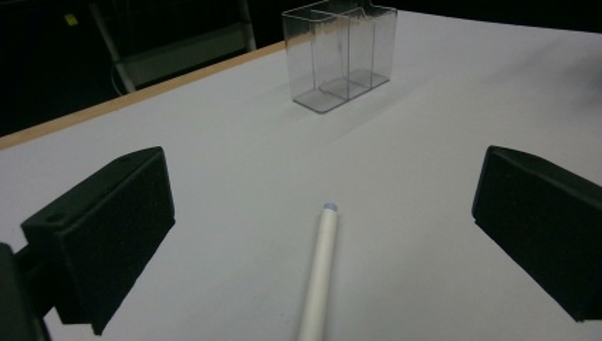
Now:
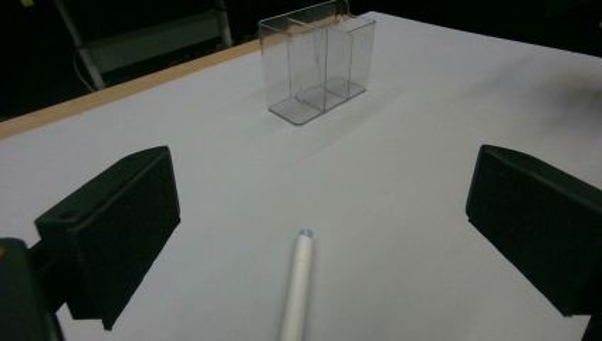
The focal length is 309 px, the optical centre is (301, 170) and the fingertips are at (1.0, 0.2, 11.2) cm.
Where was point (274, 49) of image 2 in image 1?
[298, 44]
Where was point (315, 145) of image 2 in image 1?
[339, 132]
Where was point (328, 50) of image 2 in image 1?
[350, 39]
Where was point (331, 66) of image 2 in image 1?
[354, 58]
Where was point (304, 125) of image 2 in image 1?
[327, 113]
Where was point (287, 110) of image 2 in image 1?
[311, 99]
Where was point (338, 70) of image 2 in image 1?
[361, 63]
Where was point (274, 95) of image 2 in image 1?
[298, 88]
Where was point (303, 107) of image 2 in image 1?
[326, 96]
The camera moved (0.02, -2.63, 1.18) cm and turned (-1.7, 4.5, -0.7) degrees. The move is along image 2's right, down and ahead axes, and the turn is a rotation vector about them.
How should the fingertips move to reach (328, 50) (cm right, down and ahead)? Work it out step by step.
Same point in image 1: (350, 39)
Lens distortion: small
With the camera's turn undone = (350, 39) rotated by (1.7, -4.5, 0.7) degrees = (328, 30)
Disparity in y = 30 - 50 = -20 px
Pixels from centre = 30 - 170 = -140 px
Depth = (focal length * move down - pixels from centre * move ahead) / disparity = (309 * (-2.63) - (-140) * 1.18) / (-20) = (-812.67 - (-165.2)) / (-20) = -647.47 / (-20) = 32.4 cm
Right of the camera = (x - centre x) * depth / focal length = (328 - 301) * 32.4 / 309 = 2.8 cm
Down from the camera = (y - centre y) * depth / focal length = (50 - 170) * 32.4 / 309 = -12.6 cm
Offset = (right, down, depth) - fingertips = (2.8, -12.6, 32.4) - (1.0, 0.2, 11.2) = (1.8, -12.8, 21.2) cm
Between the fingers? no
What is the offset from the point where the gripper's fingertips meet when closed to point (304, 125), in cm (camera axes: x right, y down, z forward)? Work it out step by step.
Same point in image 1: (327, 113)
Lens distortion: small
With the camera's turn undone = (327, 113) rotated by (1.7, -4.5, 0.7) degrees = (304, 104)
Disparity in y = 104 - 125 = -21 px
Pixels from centre = 104 - 170 = -66 px
Depth = (focal length * move down - pixels from centre * move ahead) / disparity = (309 * (-2.63) - (-66) * 1.18) / (-21) = (-812.67 - (-77.88)) / (-21) = -734.79 / (-21) = 35.0 cm
Right of the camera = (x - centre x) * depth / focal length = (304 - 301) * 35.0 / 309 = 0.3 cm
Down from the camera = (y - centre y) * depth / focal length = (125 - 170) * 35.0 / 309 = -5.1 cm
Offset = (right, down, depth) - fingertips = (0.3, -5.1, 35.0) - (1.0, 0.2, 11.2) = (-0.7, -5.3, 23.8) cm
Between the fingers? no
